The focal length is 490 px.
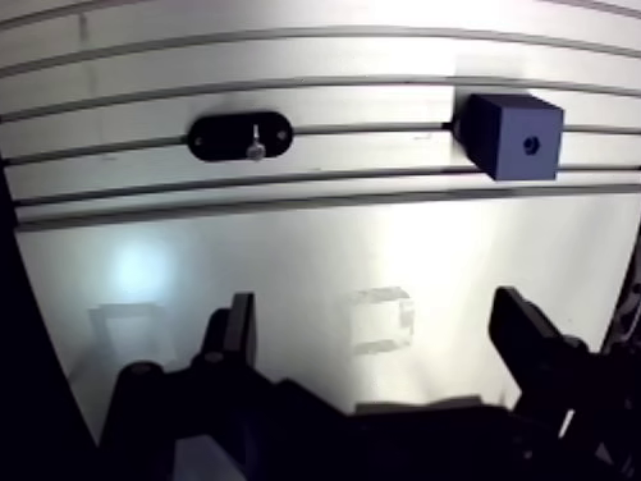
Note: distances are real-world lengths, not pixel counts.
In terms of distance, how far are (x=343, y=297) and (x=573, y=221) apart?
309mm

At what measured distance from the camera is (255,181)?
50.6 centimetres

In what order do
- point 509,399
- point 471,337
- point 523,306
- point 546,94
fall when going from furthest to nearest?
1. point 509,399
2. point 471,337
3. point 546,94
4. point 523,306

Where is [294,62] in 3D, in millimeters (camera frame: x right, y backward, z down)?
(-23, -451, -172)

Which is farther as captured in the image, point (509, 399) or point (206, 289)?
point (509, 399)

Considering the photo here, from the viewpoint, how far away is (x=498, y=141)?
17.40 inches

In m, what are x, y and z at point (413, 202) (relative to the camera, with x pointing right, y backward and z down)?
(0.101, -0.525, -0.041)

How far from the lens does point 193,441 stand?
0.647 metres

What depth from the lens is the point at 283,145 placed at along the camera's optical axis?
47.8 cm

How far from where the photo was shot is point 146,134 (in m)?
0.465

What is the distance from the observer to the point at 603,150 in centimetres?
53.4

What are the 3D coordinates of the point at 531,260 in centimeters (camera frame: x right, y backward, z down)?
(26.7, -58.0, 2.4)

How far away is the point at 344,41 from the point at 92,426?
24.09 inches

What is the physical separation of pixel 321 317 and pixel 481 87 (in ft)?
1.047

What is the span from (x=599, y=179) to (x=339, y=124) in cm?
34.7

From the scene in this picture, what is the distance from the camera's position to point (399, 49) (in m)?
0.457

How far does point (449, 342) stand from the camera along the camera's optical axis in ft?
2.038

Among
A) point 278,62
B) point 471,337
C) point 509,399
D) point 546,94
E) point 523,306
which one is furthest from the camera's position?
point 509,399

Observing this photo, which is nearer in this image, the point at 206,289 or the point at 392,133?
the point at 392,133

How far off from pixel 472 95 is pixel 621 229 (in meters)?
0.301

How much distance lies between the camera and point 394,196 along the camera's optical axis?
0.528m

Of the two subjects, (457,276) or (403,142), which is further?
(457,276)

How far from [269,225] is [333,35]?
20.7 centimetres
